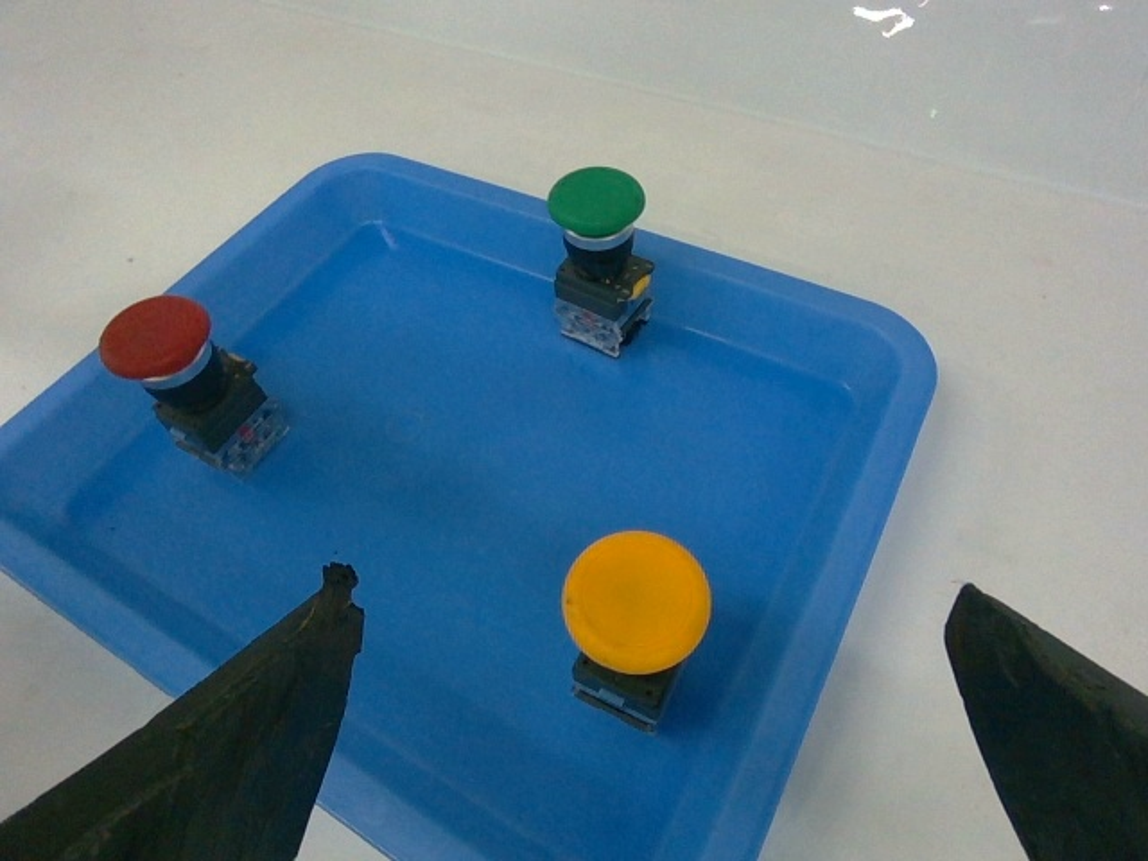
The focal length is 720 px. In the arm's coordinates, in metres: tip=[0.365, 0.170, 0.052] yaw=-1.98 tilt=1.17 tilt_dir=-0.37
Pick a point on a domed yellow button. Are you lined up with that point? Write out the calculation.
Domed yellow button: pixel (637, 601)
Where the gripper would land, going straight down: (658, 813)
Offset right in the image ≈ -0.004 m
Offset up in the image ≈ 0.036 m
Image right, in the arm's axes = (cos(yaw), sin(yaw)) = (cos(-1.98), sin(-1.98)) = (-0.398, -0.917)
Image up, in the arm's axes = (-sin(yaw), cos(yaw)) = (0.917, -0.398)
Move = offset right × image right + offset up × image up = -0.004 × (-0.398, -0.917) + 0.036 × (0.917, -0.398) = (0.035, -0.011) m
New position = tip + move = (0.365, 0.170) + (0.035, -0.011) = (0.400, 0.159) m
Length of the move = √(0.035² + (-0.011)²) = 0.037 m
Lined up (within 0.02 m)? 0.037 ≥ 0.02, so no
